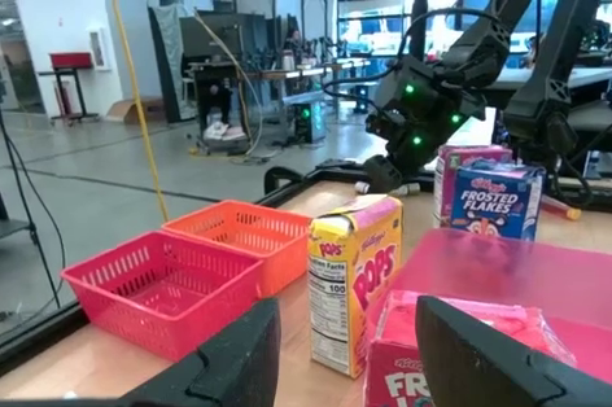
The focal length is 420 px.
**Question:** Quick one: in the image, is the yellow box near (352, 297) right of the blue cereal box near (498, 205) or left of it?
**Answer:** left

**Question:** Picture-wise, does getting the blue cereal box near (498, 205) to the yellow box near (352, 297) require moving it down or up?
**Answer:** down

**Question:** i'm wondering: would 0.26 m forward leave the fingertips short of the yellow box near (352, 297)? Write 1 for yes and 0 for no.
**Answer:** 0

